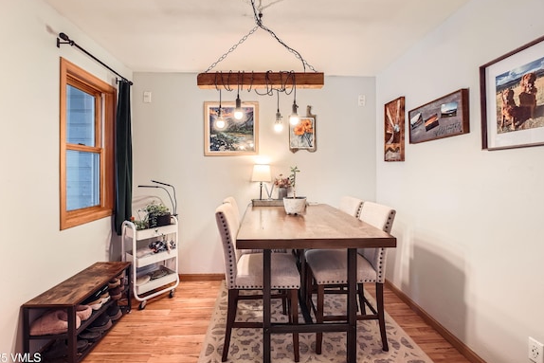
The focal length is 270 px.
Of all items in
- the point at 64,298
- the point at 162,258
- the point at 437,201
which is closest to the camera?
the point at 64,298

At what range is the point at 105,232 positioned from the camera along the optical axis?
2.78 m

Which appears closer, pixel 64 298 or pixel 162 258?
pixel 64 298

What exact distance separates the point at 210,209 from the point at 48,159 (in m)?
1.67

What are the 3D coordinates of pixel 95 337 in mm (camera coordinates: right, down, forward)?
(-1325, 1172, 2098)

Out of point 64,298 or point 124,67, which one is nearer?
point 64,298

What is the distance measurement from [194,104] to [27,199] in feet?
6.31

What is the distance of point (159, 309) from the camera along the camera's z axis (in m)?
2.66

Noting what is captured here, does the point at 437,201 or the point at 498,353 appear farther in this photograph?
the point at 437,201

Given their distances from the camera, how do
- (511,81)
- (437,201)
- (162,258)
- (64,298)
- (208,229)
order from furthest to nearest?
1. (208,229)
2. (162,258)
3. (437,201)
4. (64,298)
5. (511,81)

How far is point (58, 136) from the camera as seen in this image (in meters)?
2.10

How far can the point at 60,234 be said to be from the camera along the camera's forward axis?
6.97ft

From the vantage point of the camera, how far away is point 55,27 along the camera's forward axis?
202 cm

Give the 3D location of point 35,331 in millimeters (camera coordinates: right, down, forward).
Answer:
(-1487, 941, 1763)

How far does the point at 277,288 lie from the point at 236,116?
1.45m

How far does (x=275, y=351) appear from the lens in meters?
2.00

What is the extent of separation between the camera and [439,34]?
2178 millimetres

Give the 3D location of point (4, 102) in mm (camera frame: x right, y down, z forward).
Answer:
(-1593, -470, 1631)

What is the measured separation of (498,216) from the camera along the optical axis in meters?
1.66

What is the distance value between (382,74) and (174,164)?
8.91 feet

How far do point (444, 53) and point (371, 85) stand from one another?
125 centimetres

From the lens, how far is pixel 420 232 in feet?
8.11

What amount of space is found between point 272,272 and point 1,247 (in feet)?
5.37
